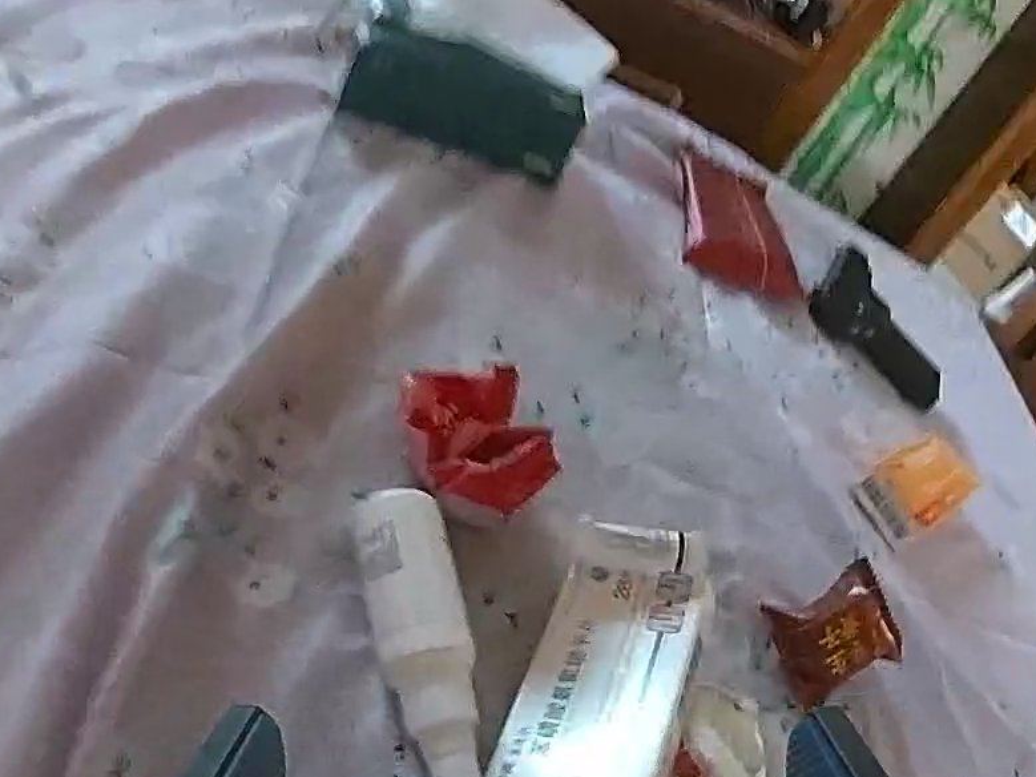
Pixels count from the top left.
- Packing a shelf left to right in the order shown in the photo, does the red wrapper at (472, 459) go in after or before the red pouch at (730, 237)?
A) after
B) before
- B
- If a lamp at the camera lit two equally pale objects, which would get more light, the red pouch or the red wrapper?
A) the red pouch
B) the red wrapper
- B
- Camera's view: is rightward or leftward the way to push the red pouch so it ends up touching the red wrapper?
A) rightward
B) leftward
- B
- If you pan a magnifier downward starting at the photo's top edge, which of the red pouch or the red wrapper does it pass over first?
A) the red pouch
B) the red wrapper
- A
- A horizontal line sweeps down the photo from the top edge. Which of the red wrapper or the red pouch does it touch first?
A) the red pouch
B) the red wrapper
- A
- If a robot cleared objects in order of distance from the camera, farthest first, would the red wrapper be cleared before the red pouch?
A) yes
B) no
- B
